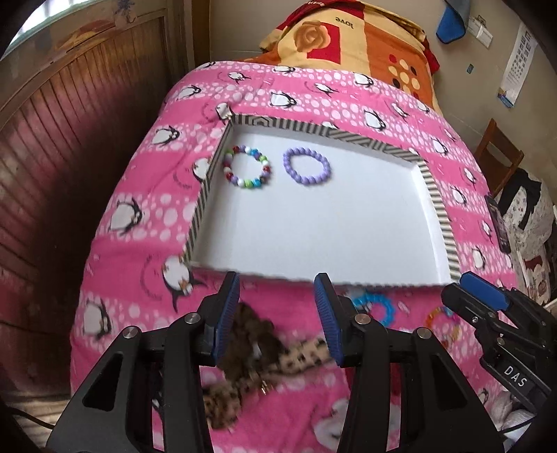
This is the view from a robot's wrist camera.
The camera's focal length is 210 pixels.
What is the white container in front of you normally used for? It is normally used for holding or carrying small items.
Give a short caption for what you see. Beaded bracelets on a penguin-print cloth
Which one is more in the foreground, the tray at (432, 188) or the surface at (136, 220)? surface at (136, 220)
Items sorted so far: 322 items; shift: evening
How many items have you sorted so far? 322 items
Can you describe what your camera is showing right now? A white tray with a striped rim holds two beaded rings on a pink penguin-patterned cloth, with brown fabric bands and other loops lying nearby and dark gripper fingers in front.
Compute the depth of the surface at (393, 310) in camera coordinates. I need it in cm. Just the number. 20.7
